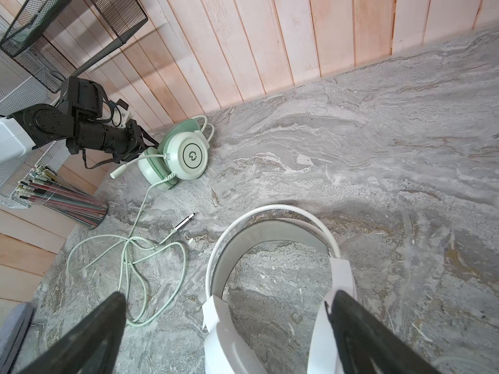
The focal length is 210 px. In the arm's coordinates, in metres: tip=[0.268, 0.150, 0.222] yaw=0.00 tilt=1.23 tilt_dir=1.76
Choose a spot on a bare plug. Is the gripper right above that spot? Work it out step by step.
Bare plug: pixel (183, 222)
Going straight down, the gripper lands at: (314, 345)
Gap right in the image ≈ -0.204 m
Gap up in the image ≈ 0.203 m
Image right, in the arm's axes = (cos(yaw), sin(yaw)) = (cos(0.00), sin(0.00)) = (1.000, 0.000)
Image up, in the arm's axes = (-sin(yaw), cos(yaw)) = (0.000, 1.000)
Move = gap right * image right + gap up * image up = -0.204 * (1.000, 0.000) + 0.203 * (0.000, 1.000) = (-0.204, 0.203) m
Target = tip + move = (0.268, 0.150) + (-0.204, 0.203) = (0.064, 0.353) m
Length of the move = sqrt((-0.204)^2 + 0.203^2) = 0.288 m
Lined up (within 0.02 m)? 0.288 >= 0.02, so no
